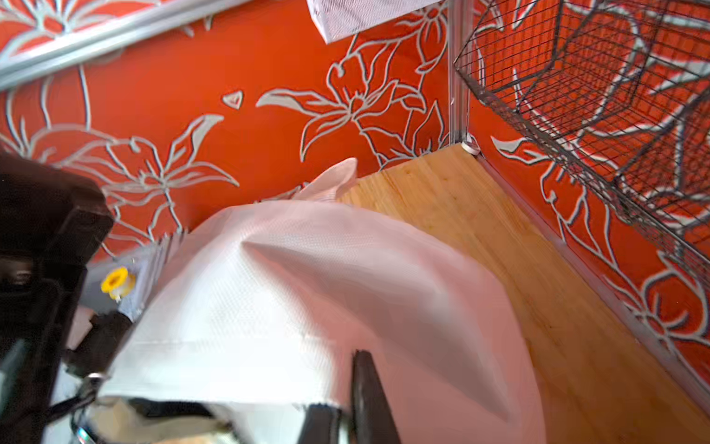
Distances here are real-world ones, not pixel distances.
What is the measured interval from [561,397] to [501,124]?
0.449 meters

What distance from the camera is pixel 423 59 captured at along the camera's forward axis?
662 millimetres

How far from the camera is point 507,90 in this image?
57.3 cm

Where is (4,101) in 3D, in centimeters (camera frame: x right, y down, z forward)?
(-61.7, -19.9, 51.6)

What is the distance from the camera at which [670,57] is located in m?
0.310

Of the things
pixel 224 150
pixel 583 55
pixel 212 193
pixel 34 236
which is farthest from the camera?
pixel 212 193

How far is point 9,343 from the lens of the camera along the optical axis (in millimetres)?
126

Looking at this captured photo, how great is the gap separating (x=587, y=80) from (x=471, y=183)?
295mm

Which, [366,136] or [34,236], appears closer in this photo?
[34,236]

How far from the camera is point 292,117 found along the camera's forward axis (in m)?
0.673

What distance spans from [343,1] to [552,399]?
1.859 ft

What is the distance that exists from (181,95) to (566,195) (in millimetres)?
719

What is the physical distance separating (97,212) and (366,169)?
69.7 centimetres

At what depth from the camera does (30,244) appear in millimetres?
135

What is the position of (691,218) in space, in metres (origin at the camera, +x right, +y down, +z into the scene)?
(0.372, -0.005, 0.356)

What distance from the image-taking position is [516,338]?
14.0 centimetres

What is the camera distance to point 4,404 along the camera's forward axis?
100 millimetres

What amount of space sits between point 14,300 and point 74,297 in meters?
0.019

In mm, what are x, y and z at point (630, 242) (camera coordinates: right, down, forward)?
(378, 24, 441)

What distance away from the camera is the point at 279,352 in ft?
0.287

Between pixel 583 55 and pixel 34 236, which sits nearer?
pixel 34 236

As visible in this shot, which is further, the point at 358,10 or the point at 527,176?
the point at 527,176

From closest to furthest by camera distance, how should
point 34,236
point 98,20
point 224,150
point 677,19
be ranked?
point 34,236, point 677,19, point 98,20, point 224,150
